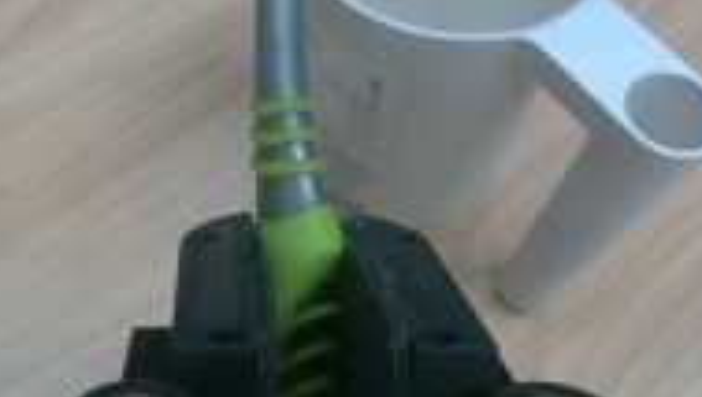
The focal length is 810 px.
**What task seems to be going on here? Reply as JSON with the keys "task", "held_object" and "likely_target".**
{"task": "putting a toothbrush into a cup or its holder", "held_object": "grey and green toothbrush", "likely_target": "white cup with a round opening in its handle"}

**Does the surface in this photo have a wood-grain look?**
Yes, the surface has a light wood-grain look.

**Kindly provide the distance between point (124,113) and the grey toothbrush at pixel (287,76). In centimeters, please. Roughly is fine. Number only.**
19

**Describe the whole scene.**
A black gripper holds a grey and lime-green handle that looks like part of a toothbrush. Behind it, a white cup with a hollow handle and a faint printed label stands on a light wood-grain surface. The picture is somewhat blurry.

